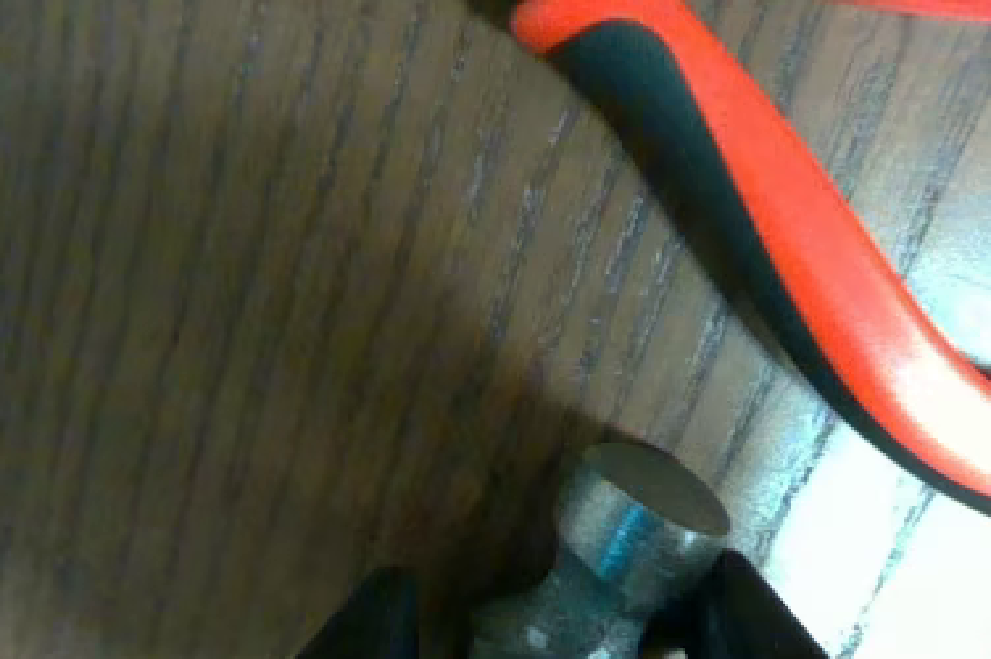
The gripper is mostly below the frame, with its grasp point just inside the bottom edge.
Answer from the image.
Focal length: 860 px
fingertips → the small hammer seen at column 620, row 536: 2.3 centimeters
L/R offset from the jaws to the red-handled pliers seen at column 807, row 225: right: 2.6 centimeters
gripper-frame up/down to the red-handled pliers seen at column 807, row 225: up: 4.8 centimeters
